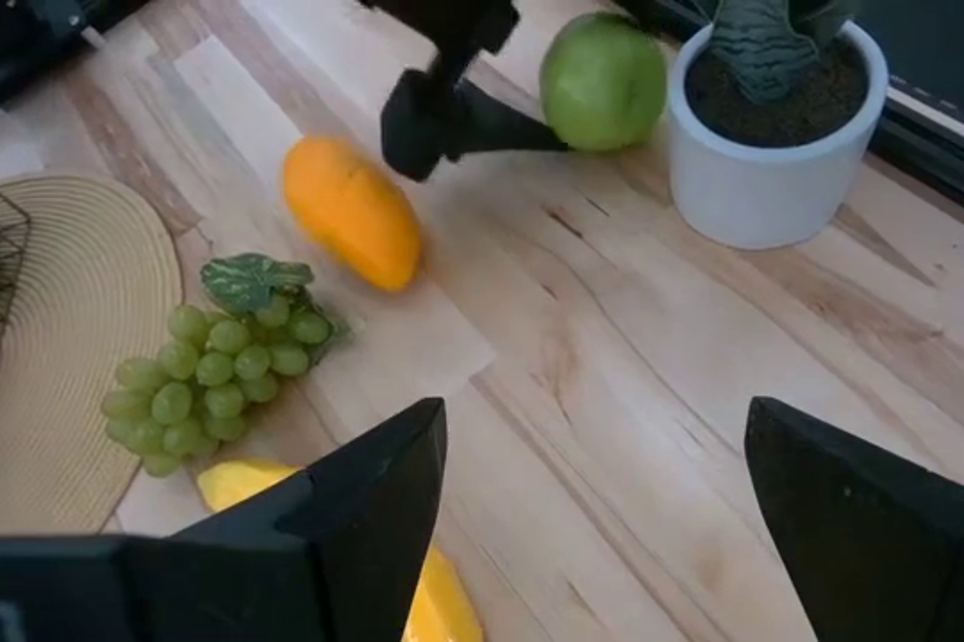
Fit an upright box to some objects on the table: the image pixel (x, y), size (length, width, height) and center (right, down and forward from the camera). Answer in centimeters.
- green grape bunch: [200, 393], [12.6, 5.3, 5.6], [-13.5, 2.5, 32.9] cm

